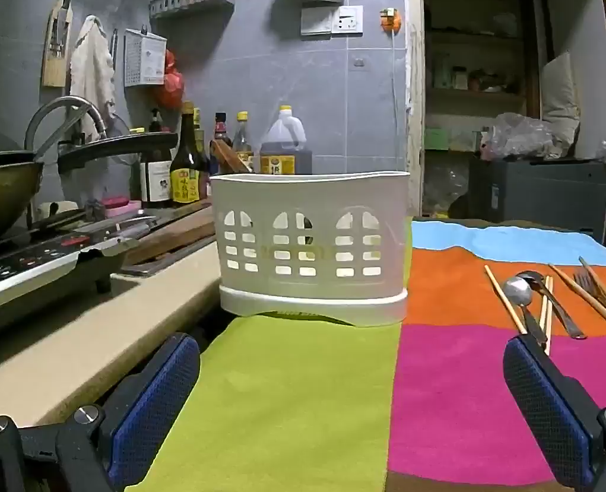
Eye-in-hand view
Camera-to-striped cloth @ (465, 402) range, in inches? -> About 7.7 inches.
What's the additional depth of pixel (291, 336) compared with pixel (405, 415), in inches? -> About 4.0 inches.
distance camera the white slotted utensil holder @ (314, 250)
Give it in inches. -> About 12.0 inches.
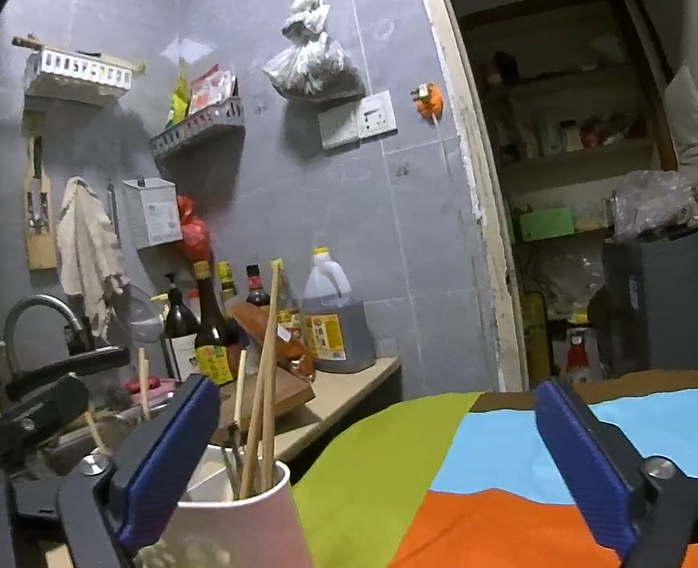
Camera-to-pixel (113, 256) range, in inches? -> About 32.2 inches.
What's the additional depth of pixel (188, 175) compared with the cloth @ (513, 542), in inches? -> About 32.7 inches.
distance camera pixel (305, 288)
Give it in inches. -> About 34.4 inches.
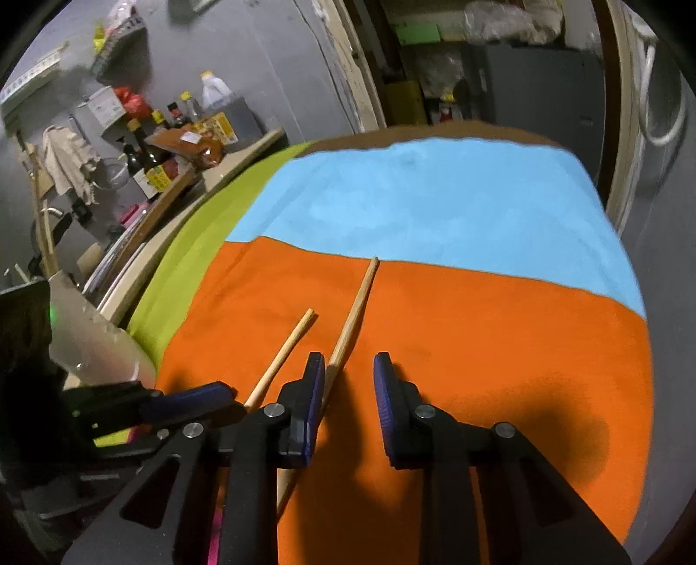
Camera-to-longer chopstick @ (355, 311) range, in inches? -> About 6.1 inches.
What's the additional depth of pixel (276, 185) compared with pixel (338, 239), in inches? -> About 3.3 inches.
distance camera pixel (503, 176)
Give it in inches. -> About 7.2 inches.
